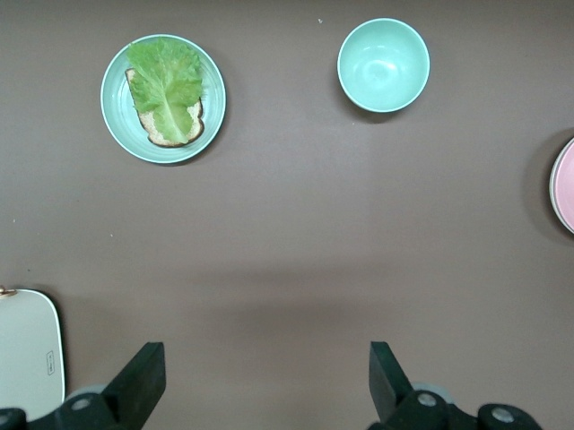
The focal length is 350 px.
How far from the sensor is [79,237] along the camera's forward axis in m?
0.59

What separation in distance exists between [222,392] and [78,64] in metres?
0.61

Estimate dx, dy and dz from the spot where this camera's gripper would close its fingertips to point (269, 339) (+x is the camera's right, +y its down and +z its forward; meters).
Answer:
(-0.025, 0.146, 0.431)

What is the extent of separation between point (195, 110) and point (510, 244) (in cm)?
56.3

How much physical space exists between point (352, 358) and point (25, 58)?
0.74 m

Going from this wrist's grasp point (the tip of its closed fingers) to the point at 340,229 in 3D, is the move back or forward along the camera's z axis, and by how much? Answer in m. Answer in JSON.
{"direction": "forward", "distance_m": 0.414}

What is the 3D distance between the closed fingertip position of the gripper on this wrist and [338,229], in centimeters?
42.6

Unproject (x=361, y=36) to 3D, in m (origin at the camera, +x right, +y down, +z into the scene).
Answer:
(0.109, -0.277, 0.523)

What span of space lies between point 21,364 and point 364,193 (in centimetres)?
58.1

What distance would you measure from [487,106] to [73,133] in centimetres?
68.4

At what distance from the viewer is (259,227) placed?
581 millimetres

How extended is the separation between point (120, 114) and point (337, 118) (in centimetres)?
35.2

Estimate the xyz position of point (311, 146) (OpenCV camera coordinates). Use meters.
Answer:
(0.036, -0.119, 0.570)

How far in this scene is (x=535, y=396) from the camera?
0.59m

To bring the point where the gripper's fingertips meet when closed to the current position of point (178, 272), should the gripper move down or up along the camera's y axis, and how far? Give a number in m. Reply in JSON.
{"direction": "down", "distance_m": 0.030}

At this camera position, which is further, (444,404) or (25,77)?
(25,77)

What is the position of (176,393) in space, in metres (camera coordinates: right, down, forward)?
(-0.200, 0.308, 0.607)

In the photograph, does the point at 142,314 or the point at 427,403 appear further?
the point at 142,314

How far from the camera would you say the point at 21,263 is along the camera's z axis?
1.958 feet

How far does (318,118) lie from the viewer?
56.7 cm

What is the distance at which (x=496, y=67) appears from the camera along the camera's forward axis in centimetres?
55.4

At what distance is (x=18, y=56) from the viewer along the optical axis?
571 millimetres

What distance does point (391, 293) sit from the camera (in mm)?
584

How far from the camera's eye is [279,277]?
23.09 inches
